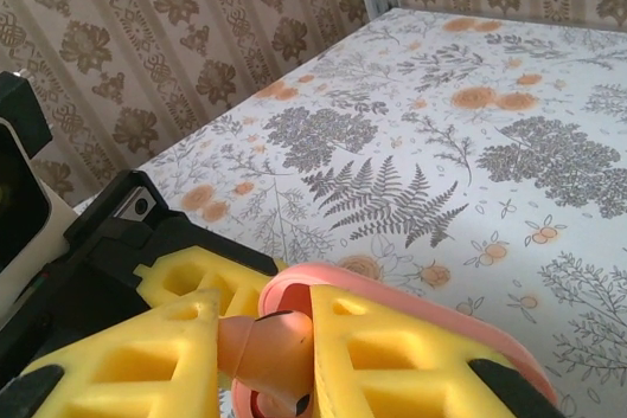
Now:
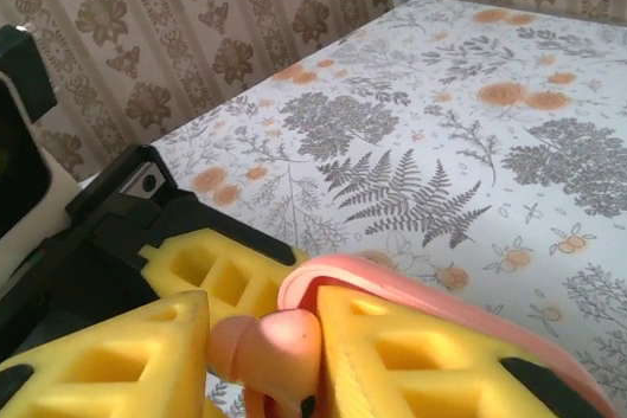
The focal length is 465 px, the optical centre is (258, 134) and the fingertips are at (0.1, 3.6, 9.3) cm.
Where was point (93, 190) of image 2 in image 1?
[88, 216]
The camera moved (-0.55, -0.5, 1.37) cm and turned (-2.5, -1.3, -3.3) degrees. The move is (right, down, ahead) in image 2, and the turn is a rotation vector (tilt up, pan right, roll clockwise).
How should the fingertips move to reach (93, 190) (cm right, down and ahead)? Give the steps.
Match in image 1: (88, 216)
Lens distortion: small
Corrected for the turn = (88, 216) rotated by (2.5, 1.3, 3.3) degrees = (97, 185)
Disparity in y = 185 - 190 = -5 px, too small to triangulate
Estimated depth ≈ 14.7 cm
Right of the camera = (x - centre x) · depth / focal length = (93 - 258) · 14.7 / 465 = -5.2 cm
Down from the camera = (y - centre y) · depth / focal length = (190 - 134) · 14.7 / 465 = 1.8 cm
From the fingertips = (right, down, depth) - fingertips = (-5.2, 1.8, 14.7) - (0.1, 3.6, 9.3) = (-5.3, -1.8, 5.4) cm
Is that point where the fingertips would close? no
